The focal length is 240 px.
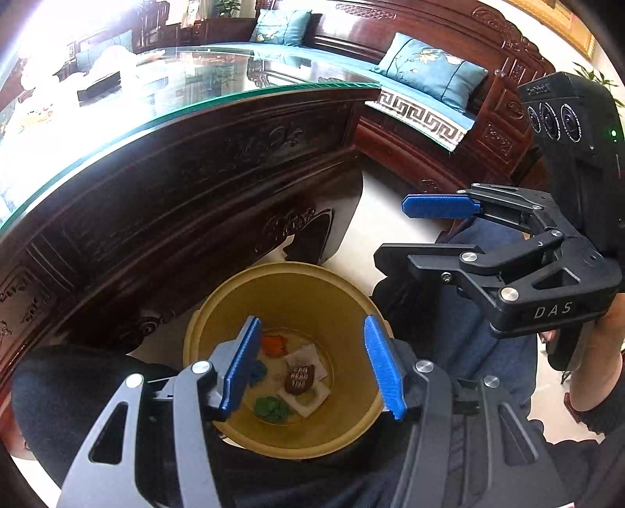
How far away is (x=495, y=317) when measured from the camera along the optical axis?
7.0cm

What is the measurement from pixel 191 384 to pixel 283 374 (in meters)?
0.474

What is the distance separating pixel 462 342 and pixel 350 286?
194mm

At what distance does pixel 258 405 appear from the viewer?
44.0cm

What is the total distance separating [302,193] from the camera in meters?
0.370

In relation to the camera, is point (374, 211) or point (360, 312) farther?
point (374, 211)

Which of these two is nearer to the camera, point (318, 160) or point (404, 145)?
point (318, 160)

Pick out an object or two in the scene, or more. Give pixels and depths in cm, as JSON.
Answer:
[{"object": "yellow bin", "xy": [344, 438], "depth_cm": 24.0}, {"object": "pale floor", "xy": [375, 219], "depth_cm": 83.3}, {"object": "orange scrap", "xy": [274, 344], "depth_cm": 51.9}, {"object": "green scrap", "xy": [272, 408], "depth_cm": 43.7}, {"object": "brown wrapper", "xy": [299, 379], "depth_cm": 48.2}]

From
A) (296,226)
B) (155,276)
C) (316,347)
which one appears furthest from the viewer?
(316,347)

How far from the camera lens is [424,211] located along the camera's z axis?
166mm

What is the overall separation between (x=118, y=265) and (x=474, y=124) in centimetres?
84.2

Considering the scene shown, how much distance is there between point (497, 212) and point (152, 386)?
0.216 m

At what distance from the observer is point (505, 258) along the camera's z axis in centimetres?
7.7

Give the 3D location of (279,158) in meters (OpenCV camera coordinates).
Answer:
(-0.046, -0.135, 0.296)

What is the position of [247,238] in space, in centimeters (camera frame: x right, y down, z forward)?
(-9.4, -3.3, 33.3)

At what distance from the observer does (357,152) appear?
0.419 m

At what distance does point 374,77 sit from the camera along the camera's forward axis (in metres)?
0.741

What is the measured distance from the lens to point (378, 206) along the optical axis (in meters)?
0.879
